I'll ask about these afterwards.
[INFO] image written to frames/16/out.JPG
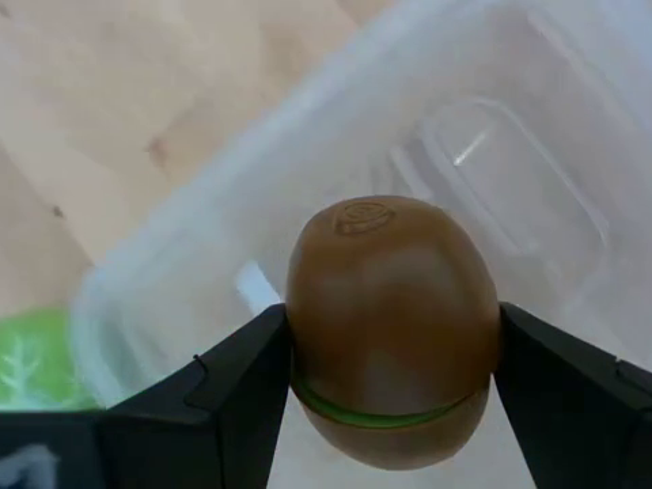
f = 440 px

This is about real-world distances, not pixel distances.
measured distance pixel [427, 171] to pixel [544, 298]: 61 millimetres.
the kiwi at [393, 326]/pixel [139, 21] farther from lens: Pixel [139, 21].
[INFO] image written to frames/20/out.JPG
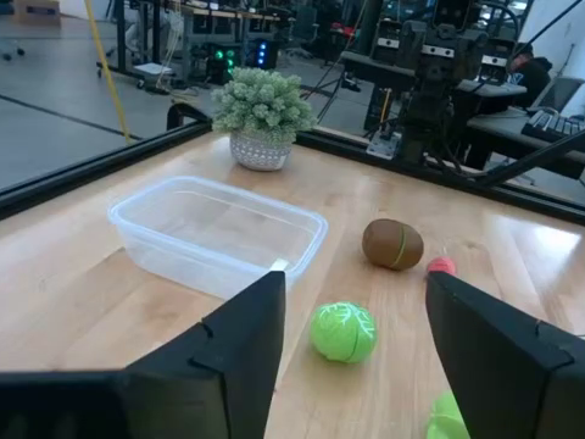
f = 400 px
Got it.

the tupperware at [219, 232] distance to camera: 428 millimetres.
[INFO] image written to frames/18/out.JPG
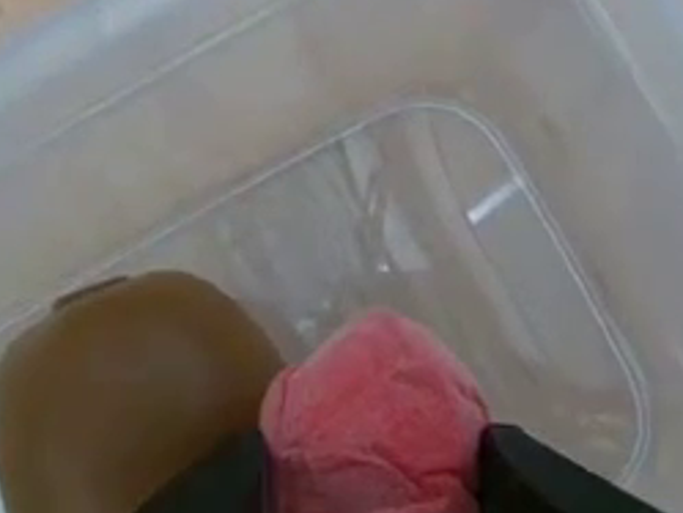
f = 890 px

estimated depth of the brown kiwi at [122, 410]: 114 millimetres.
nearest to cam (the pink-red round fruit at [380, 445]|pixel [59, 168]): The pink-red round fruit at [380, 445].
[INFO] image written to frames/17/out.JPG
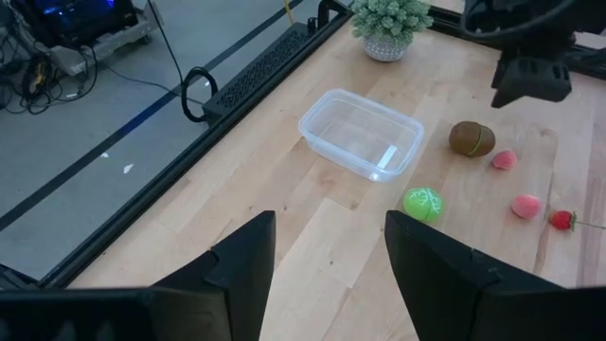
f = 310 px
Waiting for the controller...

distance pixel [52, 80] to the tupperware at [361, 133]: 2150 millimetres.
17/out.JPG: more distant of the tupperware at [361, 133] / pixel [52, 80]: Pixel [52, 80].
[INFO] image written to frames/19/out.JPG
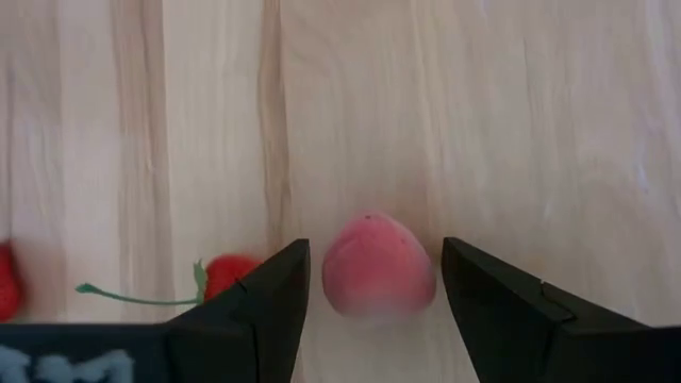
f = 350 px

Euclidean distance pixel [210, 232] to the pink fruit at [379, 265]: 67 millimetres.
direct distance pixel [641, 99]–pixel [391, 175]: 80 millimetres.
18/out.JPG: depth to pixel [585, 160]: 160 millimetres.
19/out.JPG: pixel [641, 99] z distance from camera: 105 millimetres.
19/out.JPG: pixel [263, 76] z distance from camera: 126 millimetres.
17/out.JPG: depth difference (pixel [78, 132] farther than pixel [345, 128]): 1116 millimetres.
